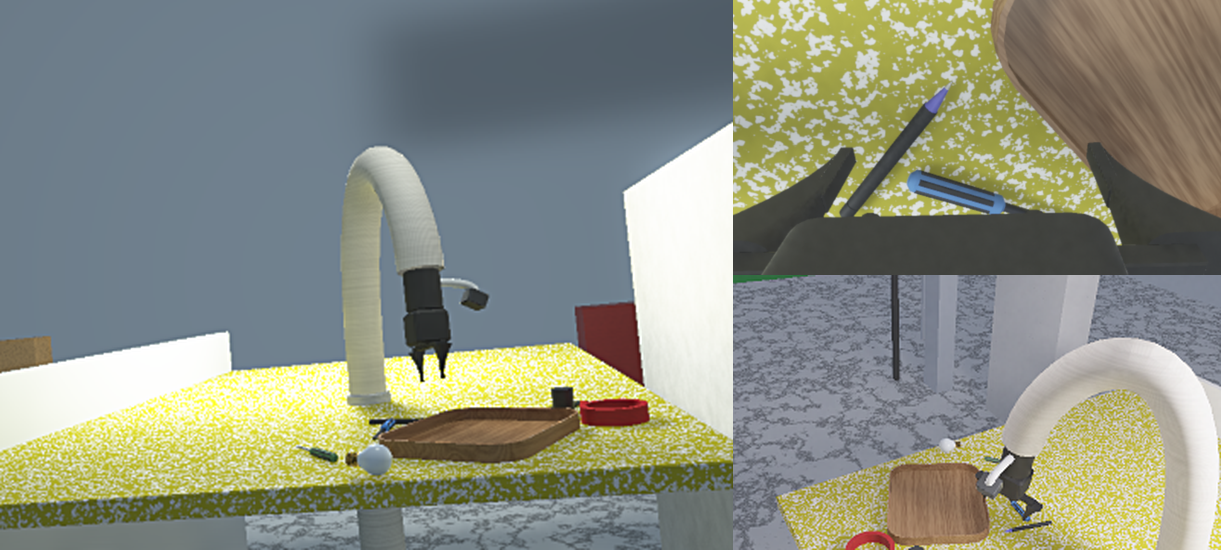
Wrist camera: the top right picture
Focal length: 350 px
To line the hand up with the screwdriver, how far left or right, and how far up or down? 1.2 cm left; 7.1 cm down
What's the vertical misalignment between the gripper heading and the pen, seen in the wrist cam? 3.9 cm down
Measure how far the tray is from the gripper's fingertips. 13.4 cm
